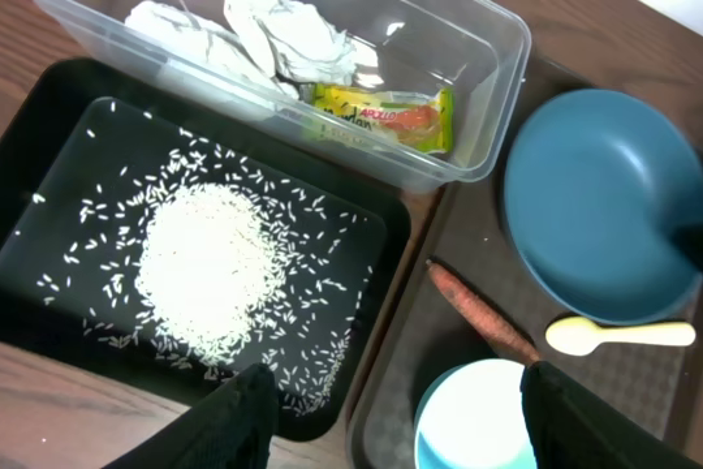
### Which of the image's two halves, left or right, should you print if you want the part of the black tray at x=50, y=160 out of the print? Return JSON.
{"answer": "right"}

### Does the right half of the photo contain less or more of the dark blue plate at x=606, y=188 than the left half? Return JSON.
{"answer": "more"}

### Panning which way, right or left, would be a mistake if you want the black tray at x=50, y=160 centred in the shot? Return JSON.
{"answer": "right"}

